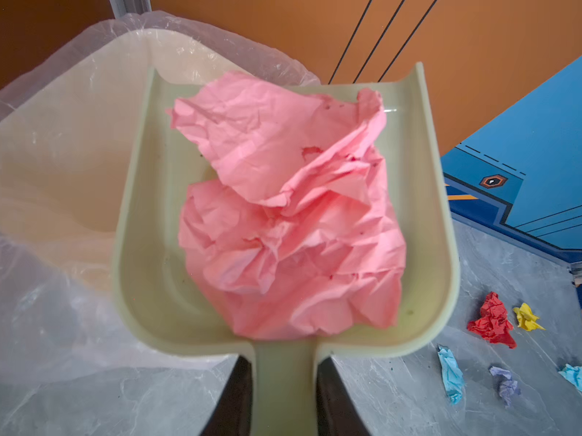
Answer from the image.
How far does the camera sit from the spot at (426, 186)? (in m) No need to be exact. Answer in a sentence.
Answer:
The spot at (426, 186) sits 0.10 meters from the camera.
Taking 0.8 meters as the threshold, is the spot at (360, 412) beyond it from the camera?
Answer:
No.
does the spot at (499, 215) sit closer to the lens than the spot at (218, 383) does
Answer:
No.
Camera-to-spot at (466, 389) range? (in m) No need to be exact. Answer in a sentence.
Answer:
The z-distance from the camera to the spot at (466, 389) is 0.48 meters.
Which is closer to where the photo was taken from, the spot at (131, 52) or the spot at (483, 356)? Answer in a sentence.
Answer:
Between the spot at (131, 52) and the spot at (483, 356), the lens is nearest to the spot at (131, 52).
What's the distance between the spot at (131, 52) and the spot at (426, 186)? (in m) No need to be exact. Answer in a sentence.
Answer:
Going straight from the spot at (131, 52) to the spot at (426, 186) covers 0.26 meters.
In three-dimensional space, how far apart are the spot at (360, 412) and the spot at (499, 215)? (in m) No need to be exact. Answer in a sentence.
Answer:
Going straight from the spot at (360, 412) to the spot at (499, 215) covers 0.56 meters.
